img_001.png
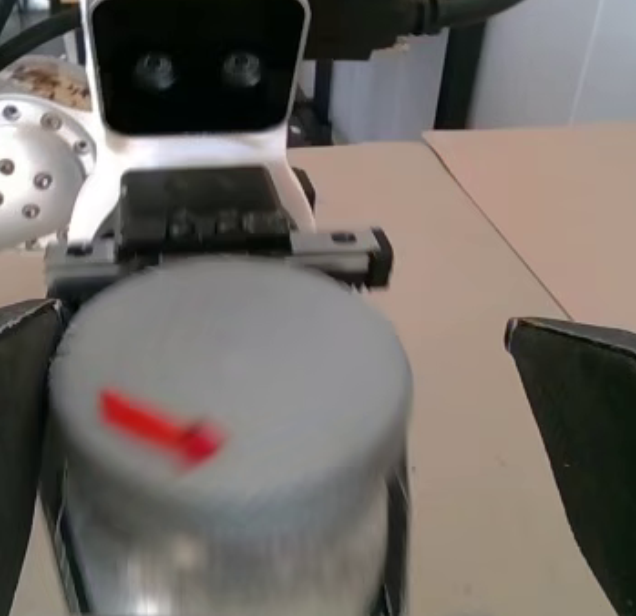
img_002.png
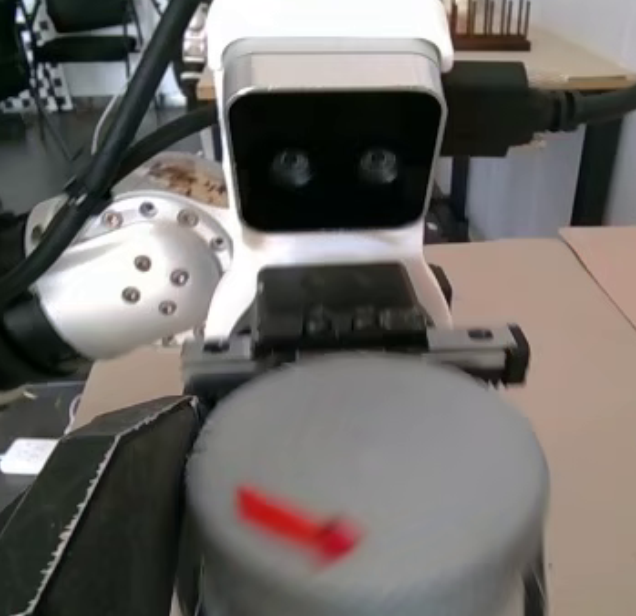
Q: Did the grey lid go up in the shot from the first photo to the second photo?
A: No.
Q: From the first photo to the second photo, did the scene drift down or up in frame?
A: Down.
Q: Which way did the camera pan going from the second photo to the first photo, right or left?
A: Right.
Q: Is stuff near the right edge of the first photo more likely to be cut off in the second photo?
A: Yes.
